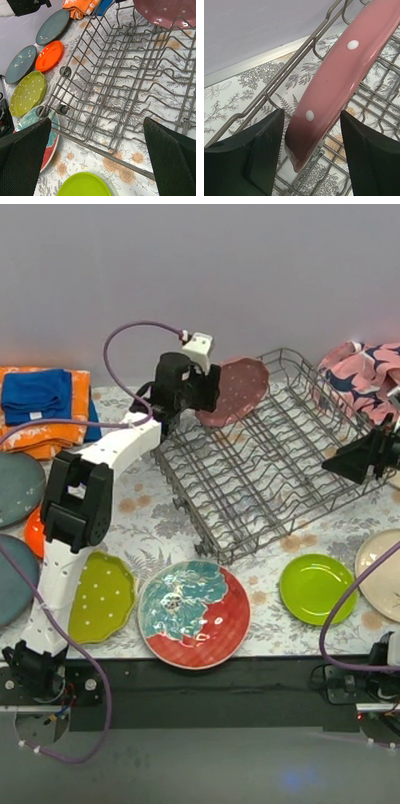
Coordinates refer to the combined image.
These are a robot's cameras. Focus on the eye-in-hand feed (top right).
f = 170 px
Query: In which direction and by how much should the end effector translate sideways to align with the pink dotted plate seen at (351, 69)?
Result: It's 0.022 m to the right.
